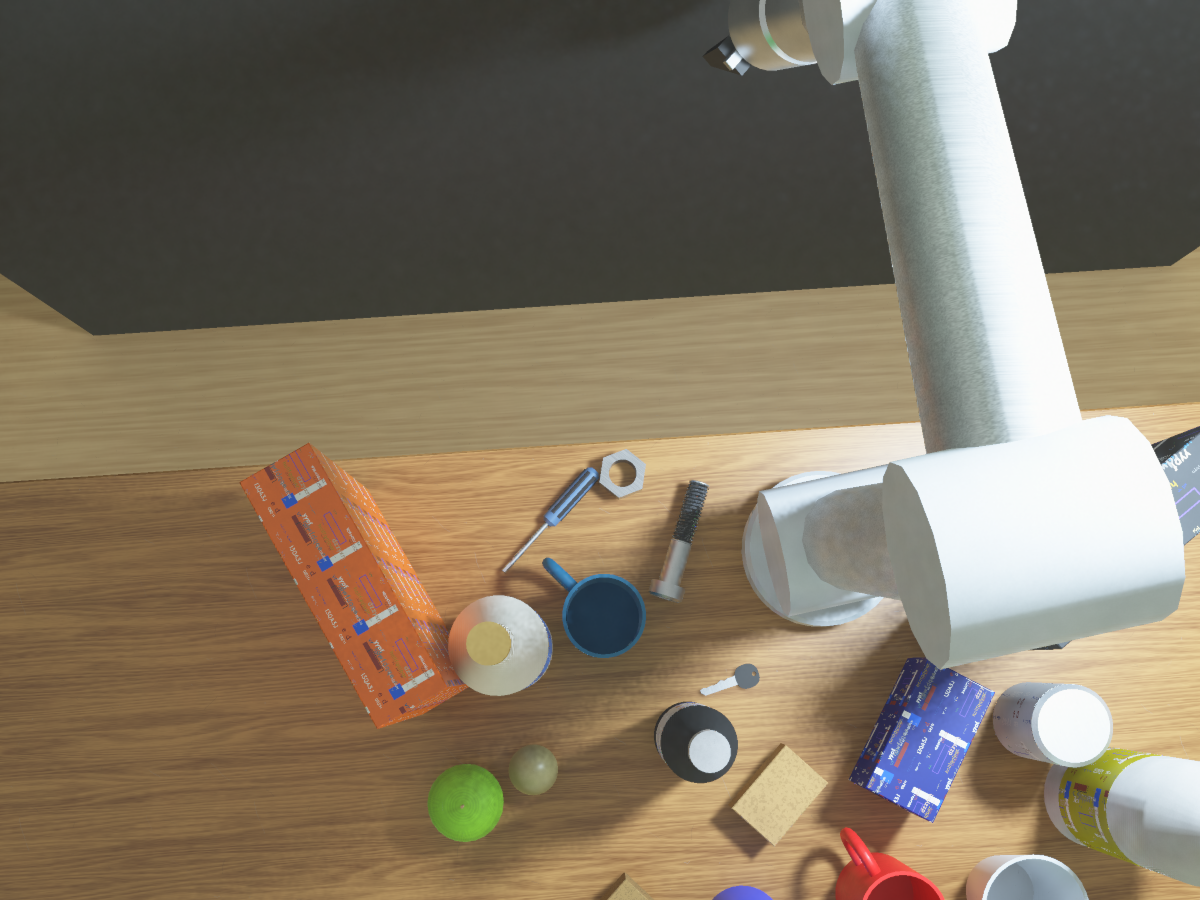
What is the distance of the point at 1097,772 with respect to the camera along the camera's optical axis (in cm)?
118.1

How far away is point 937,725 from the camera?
3.983ft

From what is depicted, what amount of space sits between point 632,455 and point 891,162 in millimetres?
511

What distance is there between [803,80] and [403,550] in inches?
23.94

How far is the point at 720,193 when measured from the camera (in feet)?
5.867

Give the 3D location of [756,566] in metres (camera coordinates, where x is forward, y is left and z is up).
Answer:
(1.277, -0.137, -0.102)

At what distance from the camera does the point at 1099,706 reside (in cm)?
117.7

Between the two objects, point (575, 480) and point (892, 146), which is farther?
point (575, 480)

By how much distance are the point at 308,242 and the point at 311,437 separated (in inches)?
18.26

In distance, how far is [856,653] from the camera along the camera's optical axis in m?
1.302

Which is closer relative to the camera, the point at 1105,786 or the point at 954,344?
the point at 954,344

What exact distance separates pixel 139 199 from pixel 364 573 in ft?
2.702

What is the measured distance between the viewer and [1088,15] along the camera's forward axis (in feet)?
4.406

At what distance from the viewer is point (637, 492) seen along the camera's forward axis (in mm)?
1318

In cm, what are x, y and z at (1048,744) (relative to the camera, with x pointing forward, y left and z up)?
(117.2, -35.9, -23.6)

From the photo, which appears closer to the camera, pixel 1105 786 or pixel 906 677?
pixel 1105 786

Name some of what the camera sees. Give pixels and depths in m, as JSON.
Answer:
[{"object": "box", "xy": [921, 737], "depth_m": 1.212}, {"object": "key", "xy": [738, 679], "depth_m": 1.295}]

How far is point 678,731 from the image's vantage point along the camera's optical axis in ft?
3.714
